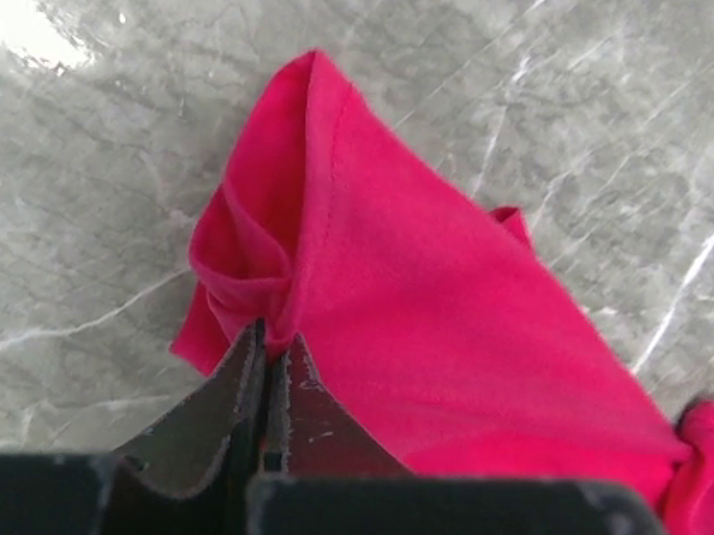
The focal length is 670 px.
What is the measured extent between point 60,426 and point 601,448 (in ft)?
0.720

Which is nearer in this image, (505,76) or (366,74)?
(366,74)

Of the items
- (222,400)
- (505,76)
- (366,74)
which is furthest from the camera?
(505,76)

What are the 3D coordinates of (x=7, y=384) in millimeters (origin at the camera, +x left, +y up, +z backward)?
(112, -38, -206)

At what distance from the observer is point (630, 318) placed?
1.001ft

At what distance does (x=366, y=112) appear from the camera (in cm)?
22.3

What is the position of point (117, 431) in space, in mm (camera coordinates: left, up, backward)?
(82, -56, -224)

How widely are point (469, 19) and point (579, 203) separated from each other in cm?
8.8

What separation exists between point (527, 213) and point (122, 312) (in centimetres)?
15.8

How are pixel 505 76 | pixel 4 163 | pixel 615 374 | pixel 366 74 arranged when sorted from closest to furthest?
pixel 4 163
pixel 366 74
pixel 505 76
pixel 615 374

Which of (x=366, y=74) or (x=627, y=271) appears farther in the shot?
(x=627, y=271)

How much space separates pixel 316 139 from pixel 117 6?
7.2cm

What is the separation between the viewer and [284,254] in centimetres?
19.3

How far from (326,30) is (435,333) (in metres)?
0.111

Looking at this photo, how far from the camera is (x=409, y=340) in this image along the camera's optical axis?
0.784ft

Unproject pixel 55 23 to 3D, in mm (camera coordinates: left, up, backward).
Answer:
(88, 72, -189)

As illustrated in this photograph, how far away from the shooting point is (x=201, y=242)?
0.206 meters

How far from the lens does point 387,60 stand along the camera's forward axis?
0.233 metres

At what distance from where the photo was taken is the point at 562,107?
266mm

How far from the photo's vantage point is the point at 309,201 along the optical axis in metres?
0.206

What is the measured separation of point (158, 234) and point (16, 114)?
2.19 inches

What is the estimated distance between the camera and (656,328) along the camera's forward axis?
0.313 metres

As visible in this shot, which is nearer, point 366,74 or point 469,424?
point 366,74
